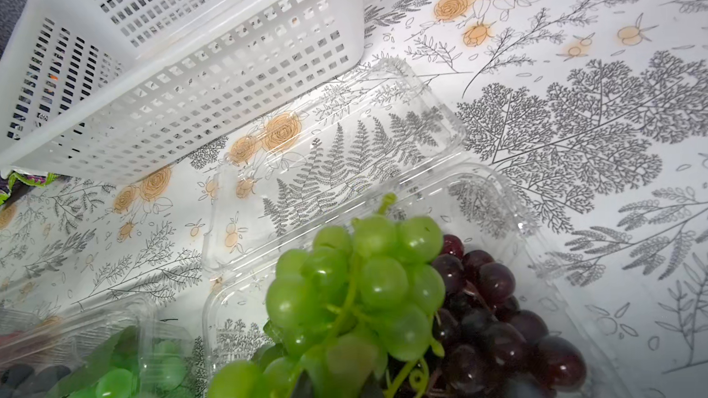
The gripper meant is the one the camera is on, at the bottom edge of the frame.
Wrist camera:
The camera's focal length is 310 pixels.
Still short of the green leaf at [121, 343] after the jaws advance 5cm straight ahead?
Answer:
yes
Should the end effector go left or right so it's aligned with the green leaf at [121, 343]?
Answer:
left
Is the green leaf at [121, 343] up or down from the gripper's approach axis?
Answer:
down
